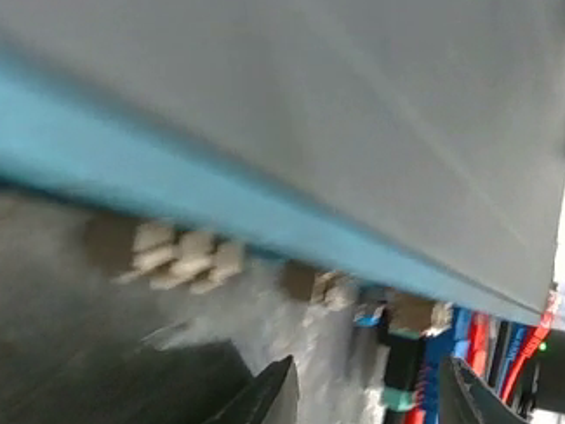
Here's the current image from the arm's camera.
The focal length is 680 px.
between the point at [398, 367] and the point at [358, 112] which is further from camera the point at [398, 367]
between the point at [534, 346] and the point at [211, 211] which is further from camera the point at [534, 346]
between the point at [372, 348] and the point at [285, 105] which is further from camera the point at [372, 348]
